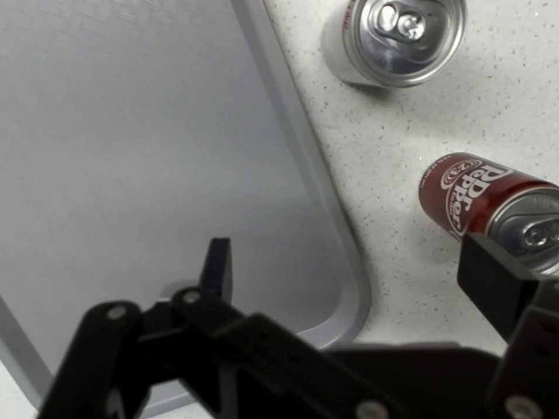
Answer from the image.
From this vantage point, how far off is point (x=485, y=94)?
311 millimetres.
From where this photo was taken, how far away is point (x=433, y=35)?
200 millimetres.
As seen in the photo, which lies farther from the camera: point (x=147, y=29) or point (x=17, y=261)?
Point (x=17, y=261).
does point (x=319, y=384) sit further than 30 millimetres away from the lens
Yes.
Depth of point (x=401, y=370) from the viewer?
87 millimetres.
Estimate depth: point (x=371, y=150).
322 millimetres.
